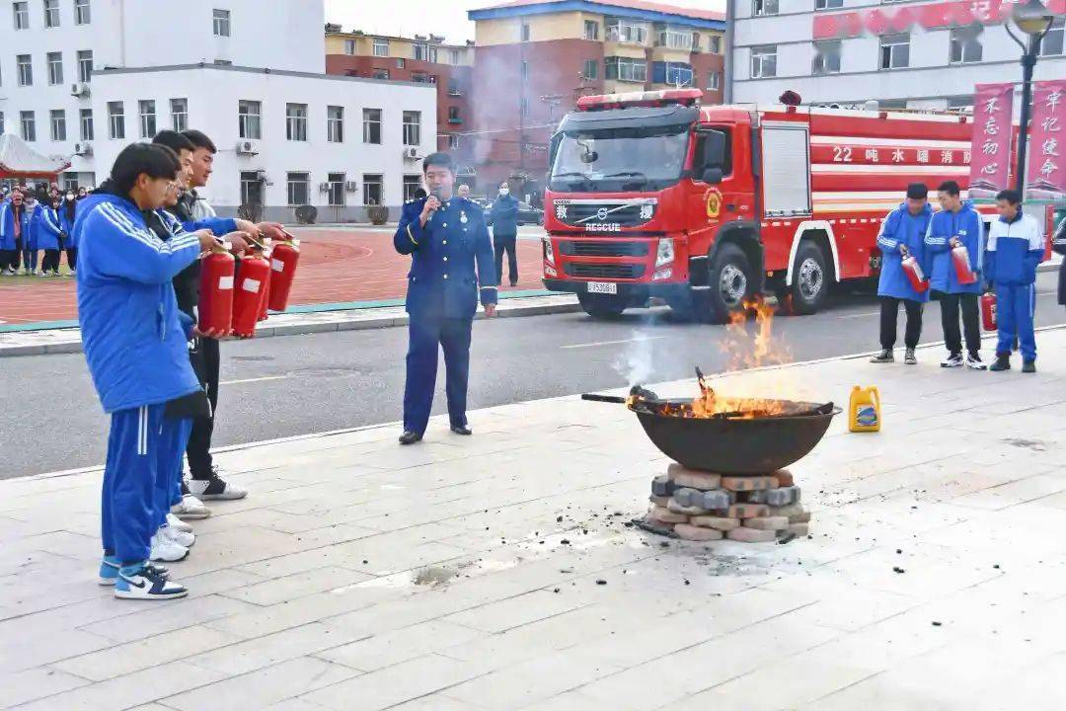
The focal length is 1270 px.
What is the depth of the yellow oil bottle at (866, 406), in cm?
925.4
